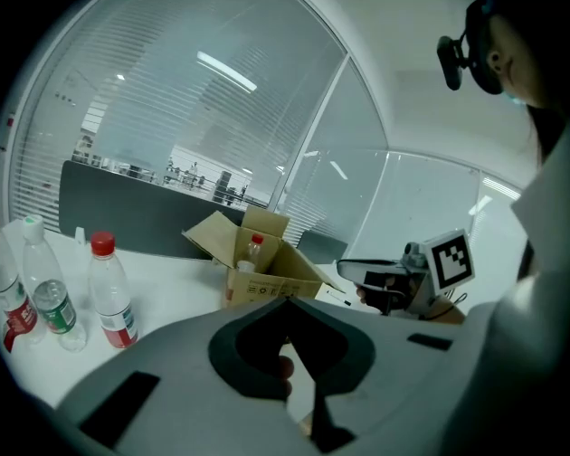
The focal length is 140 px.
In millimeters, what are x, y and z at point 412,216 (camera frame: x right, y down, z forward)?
(1404, -125, 1184)

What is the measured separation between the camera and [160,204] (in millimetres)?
351

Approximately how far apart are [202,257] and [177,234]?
13.9 cm

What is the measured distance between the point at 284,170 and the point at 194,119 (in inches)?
18.04

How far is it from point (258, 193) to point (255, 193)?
0.01 metres

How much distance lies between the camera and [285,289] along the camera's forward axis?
0.812 ft

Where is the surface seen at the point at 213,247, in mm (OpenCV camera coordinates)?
(-120, 33, 215)

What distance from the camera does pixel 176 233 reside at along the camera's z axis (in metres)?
0.42

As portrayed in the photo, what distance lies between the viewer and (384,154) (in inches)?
54.11

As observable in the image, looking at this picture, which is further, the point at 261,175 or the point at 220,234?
the point at 261,175

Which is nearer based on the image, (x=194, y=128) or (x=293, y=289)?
(x=293, y=289)

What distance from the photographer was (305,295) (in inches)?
10.63

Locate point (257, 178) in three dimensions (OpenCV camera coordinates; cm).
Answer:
(-12.7, -22.8, 60.1)

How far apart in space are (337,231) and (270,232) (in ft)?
2.86

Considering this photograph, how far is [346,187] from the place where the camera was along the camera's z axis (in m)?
1.05

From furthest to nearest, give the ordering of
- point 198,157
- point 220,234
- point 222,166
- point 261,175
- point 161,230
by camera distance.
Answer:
point 261,175
point 222,166
point 198,157
point 161,230
point 220,234

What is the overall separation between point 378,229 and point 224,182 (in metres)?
1.63

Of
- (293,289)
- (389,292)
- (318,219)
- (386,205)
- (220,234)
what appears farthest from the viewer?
(386,205)

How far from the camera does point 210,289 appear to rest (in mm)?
396

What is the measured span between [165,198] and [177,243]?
0.17 m

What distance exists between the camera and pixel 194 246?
471 mm

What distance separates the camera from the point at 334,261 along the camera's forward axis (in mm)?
1335
